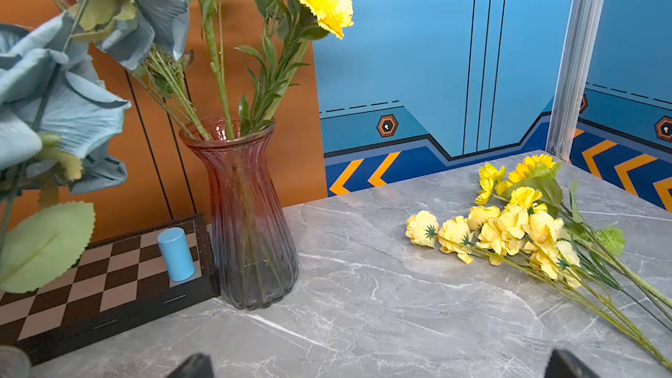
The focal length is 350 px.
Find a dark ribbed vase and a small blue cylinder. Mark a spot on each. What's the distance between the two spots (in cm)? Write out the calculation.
Dark ribbed vase: at (255, 255), depth ≈ 41.1 cm
Small blue cylinder: at (172, 242), depth ≈ 41.7 cm
Difference across the image ≈ 10.2 cm
Depth difference = 41.7 − 41.1 = 0.6 cm
Total distance = √(difference across the image² + depth difference²) = √(10.2² + 0.6²) = 10.2 cm
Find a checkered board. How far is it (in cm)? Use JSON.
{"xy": [117, 290], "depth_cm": 42.5}
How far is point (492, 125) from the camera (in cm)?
80.0
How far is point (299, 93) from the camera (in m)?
0.604
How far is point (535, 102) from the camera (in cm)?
82.2
